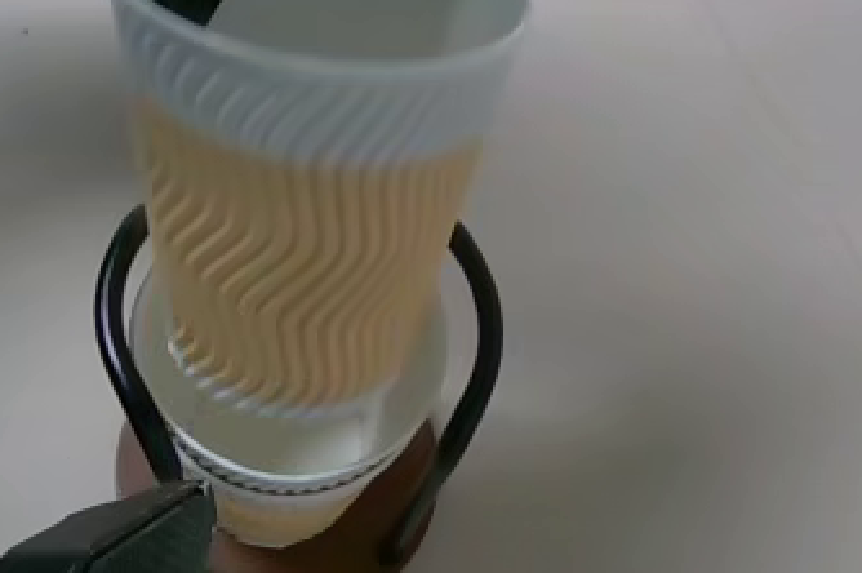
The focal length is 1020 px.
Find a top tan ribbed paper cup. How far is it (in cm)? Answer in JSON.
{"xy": [313, 122], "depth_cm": 15.2}
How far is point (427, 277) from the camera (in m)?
0.201
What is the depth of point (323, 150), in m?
0.158
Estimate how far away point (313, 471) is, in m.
0.235
